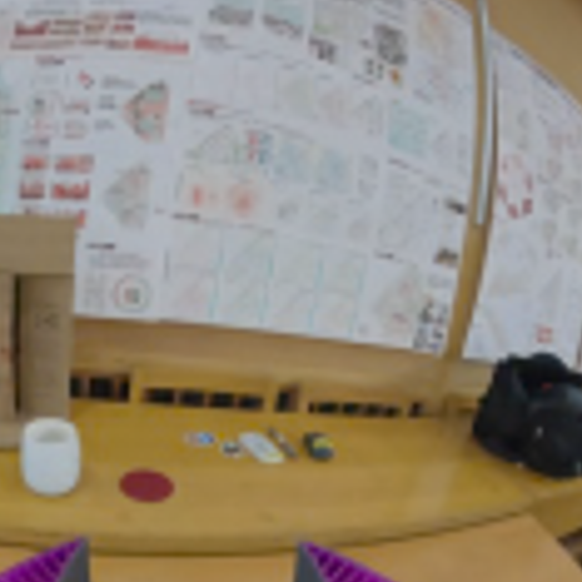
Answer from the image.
camera distance difference the point at (395, 315) vs the brown cardboard box at (17, 340):
18.0 in
white cup pixel:
(52, 455)
small red lid-like disc pixel:
(151, 485)
